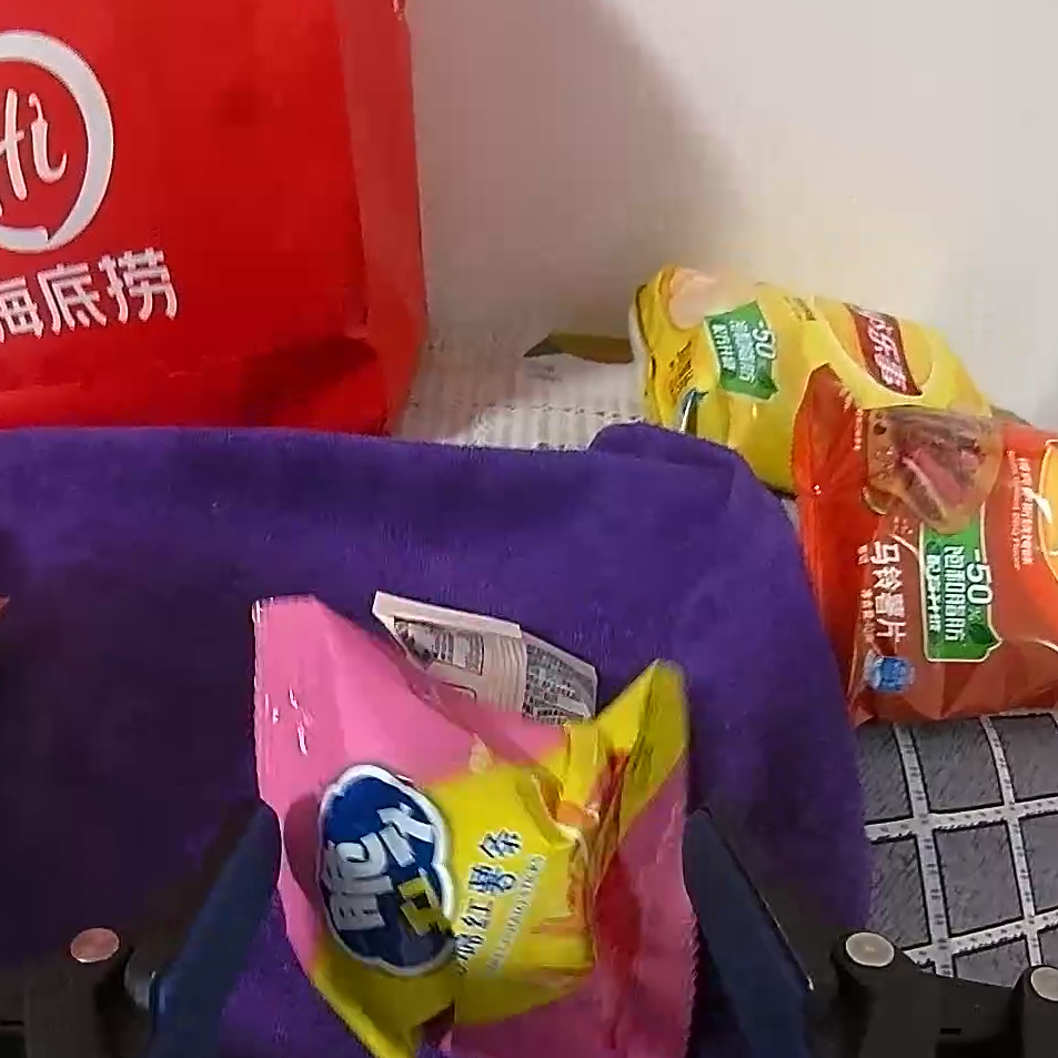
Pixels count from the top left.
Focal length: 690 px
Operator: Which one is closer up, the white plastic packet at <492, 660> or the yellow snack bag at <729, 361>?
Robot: The white plastic packet.
